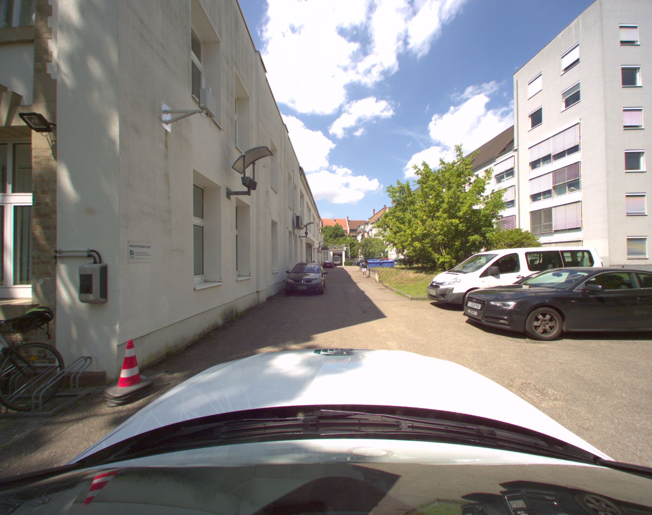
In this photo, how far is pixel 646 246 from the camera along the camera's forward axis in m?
17.4

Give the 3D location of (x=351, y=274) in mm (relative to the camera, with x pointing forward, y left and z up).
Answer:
(25513, -2181, -1926)

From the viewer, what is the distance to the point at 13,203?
3.51 metres

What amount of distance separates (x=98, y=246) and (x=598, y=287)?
819 centimetres

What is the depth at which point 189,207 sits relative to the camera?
14.8 feet

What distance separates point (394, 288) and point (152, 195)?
11137mm

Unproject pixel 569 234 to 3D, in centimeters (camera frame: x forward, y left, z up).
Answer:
(2016, -1974, 178)

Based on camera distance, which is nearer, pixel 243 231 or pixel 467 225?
pixel 243 231

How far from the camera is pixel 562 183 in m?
20.5

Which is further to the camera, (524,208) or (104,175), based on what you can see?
(524,208)

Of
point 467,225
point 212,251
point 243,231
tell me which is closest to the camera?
point 212,251

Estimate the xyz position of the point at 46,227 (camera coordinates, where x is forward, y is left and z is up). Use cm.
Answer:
(325, 379, 37)

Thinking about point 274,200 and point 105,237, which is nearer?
point 105,237

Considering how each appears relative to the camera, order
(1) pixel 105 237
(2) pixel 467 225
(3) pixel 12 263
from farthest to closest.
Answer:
(2) pixel 467 225 > (3) pixel 12 263 > (1) pixel 105 237

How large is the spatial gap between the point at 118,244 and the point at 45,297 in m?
1.27

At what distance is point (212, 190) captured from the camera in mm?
5666

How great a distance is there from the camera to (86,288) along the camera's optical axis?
9.71 ft

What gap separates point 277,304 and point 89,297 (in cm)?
584

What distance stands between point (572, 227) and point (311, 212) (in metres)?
24.3

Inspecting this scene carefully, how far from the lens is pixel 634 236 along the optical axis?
57.2 feet

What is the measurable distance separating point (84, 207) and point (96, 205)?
0.17 meters

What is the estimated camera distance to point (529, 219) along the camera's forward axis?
77.5 feet

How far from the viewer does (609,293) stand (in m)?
4.56
